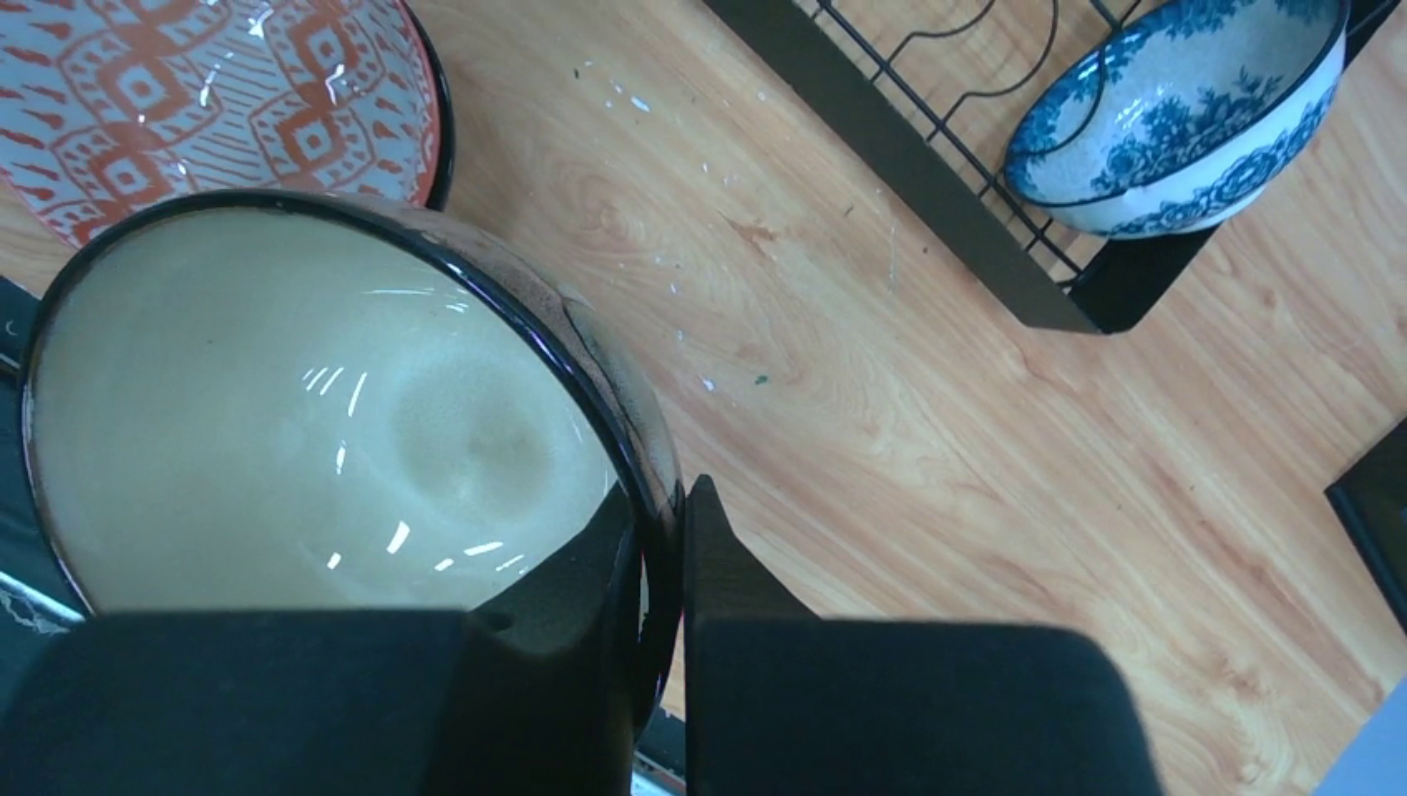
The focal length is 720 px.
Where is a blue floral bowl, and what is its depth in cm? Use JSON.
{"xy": [1175, 120], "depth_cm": 31.4}
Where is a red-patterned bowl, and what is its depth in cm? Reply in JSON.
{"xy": [173, 98], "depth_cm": 22.8}
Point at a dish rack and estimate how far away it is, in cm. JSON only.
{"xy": [921, 73], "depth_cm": 32.5}
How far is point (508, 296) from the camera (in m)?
0.104
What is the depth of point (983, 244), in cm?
29.4
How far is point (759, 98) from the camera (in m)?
0.313
